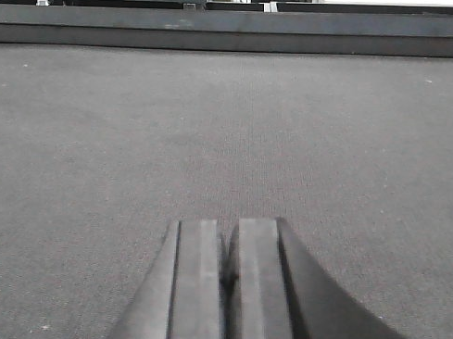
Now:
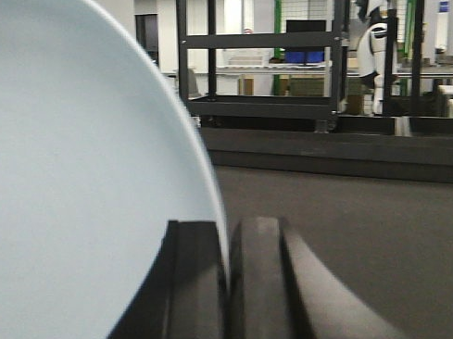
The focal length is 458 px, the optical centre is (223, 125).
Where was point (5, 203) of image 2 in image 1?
out of view
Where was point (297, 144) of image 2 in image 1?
[161, 16]
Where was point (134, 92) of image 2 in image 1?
out of view
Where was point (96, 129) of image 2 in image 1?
out of view
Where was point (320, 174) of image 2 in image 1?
[187, 51]
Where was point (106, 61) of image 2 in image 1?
out of view
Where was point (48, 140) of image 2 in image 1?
out of view
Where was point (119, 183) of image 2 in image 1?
out of view
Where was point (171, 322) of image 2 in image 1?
on the gripper
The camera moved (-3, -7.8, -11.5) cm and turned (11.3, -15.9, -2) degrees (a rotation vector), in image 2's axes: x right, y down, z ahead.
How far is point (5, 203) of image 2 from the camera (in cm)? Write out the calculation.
Match in image 1: out of view, so can't triangulate
Estimated depth ≈ 16.2 cm
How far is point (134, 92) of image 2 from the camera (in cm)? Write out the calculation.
Match in image 1: out of view, so can't triangulate
Estimated depth ≈ 14.2 cm
